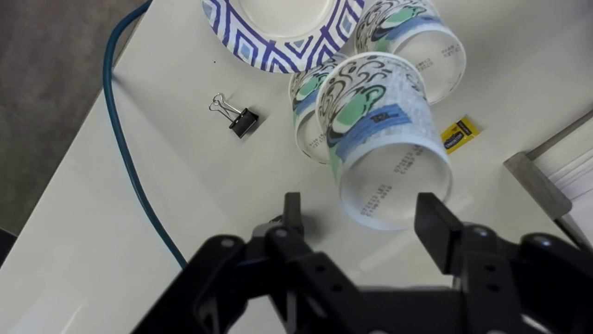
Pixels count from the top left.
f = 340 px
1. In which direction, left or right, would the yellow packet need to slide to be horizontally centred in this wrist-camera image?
Left
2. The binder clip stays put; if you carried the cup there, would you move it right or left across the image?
Left
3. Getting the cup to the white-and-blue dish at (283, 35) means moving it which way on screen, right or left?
Left
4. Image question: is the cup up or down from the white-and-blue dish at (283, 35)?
Down
